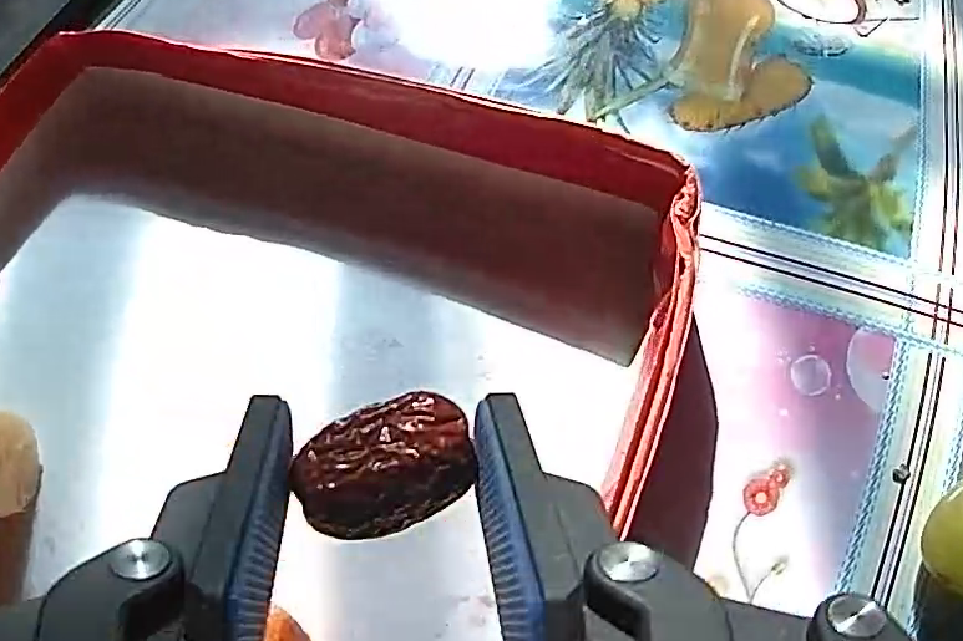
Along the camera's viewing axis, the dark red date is 0.110 metres out.
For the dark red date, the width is 0.028 metres.
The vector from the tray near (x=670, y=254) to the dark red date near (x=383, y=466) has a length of 0.073 metres.
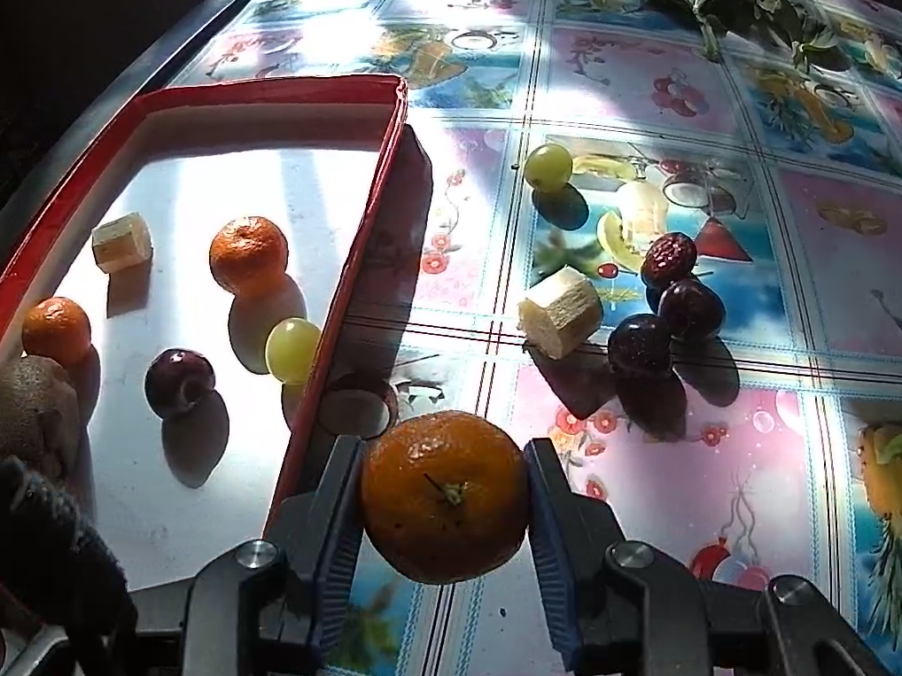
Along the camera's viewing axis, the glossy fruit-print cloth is 0.219 metres out.
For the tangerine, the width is 0.033 metres.
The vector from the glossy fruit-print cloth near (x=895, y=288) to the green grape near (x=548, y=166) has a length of 0.203 metres.
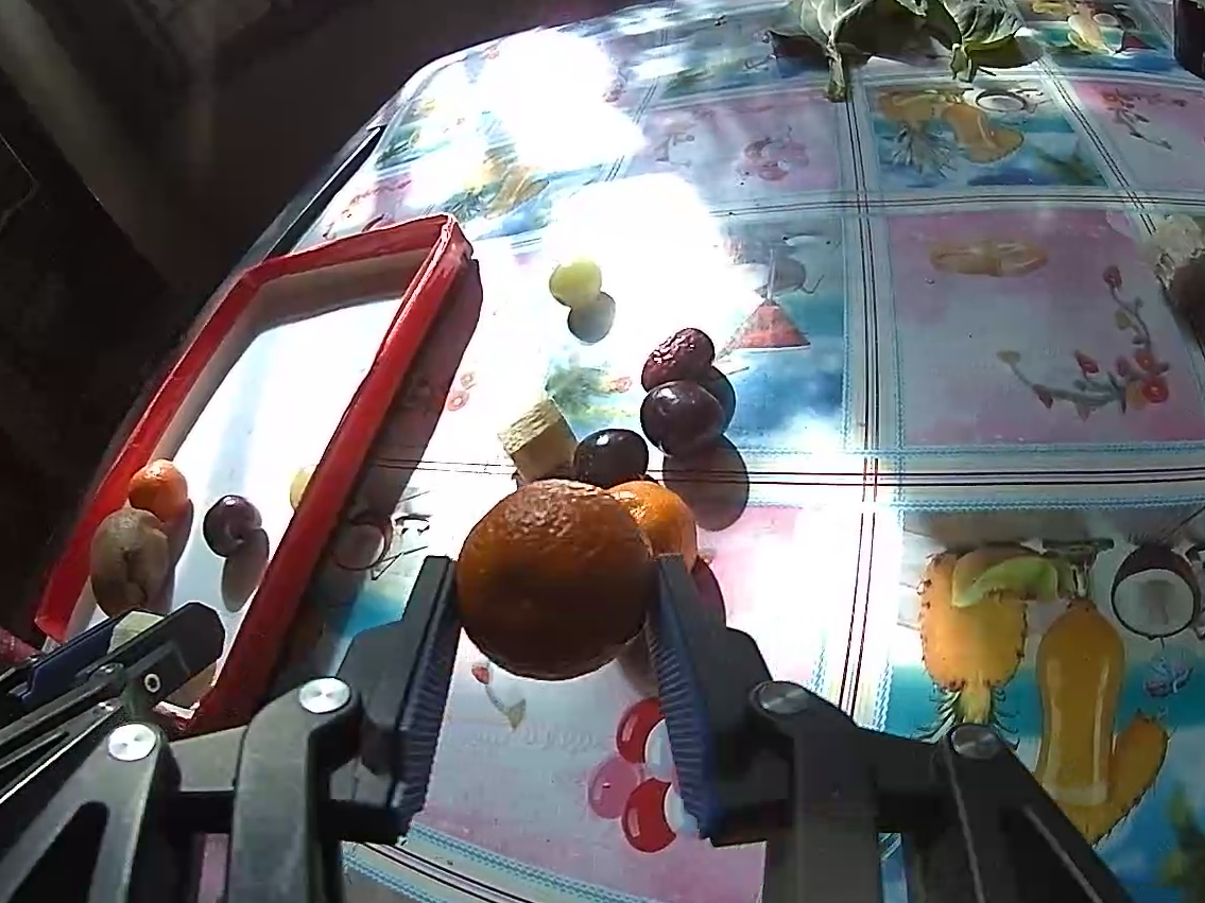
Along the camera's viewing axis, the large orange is 0.103 metres out.
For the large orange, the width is 0.034 metres.
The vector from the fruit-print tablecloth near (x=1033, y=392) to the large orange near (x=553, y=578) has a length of 0.184 metres.
